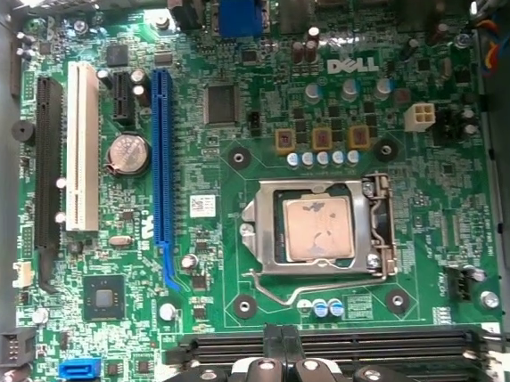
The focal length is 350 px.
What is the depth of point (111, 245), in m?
0.182
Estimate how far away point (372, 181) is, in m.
0.176
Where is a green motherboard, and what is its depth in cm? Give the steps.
Pixel: (264, 114)
Opposite edges: (18, 217), (488, 178)
Apparent span = √((488 - 18)² + (217 - 178)²) = 472 px
Physical span ≈ 24.5 cm
Distance = focal length × physical span / apparent span = 350 × 24.5 / 472 = 18.2 cm
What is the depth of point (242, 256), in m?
0.178
